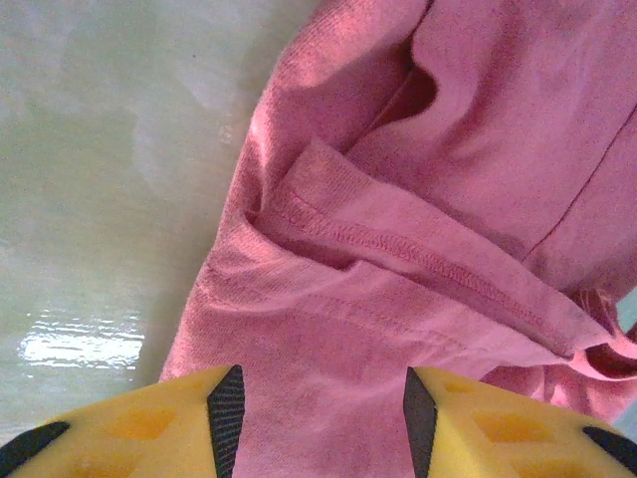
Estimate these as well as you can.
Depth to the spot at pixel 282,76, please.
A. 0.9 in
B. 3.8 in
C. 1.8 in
B.
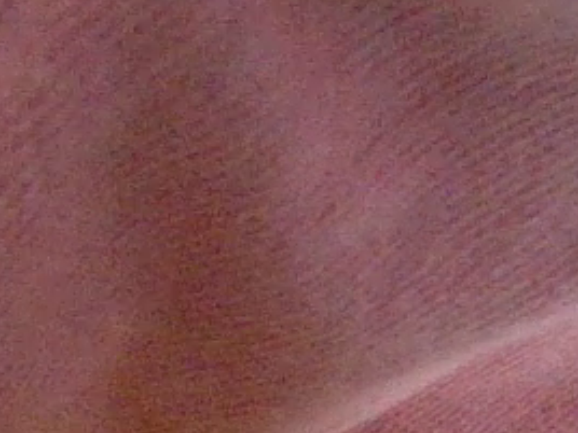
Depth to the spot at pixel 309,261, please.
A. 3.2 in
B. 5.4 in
A.
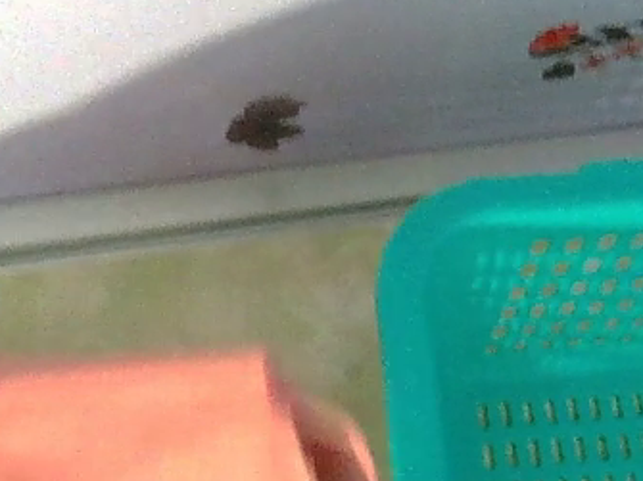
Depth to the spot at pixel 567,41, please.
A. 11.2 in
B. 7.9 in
A.
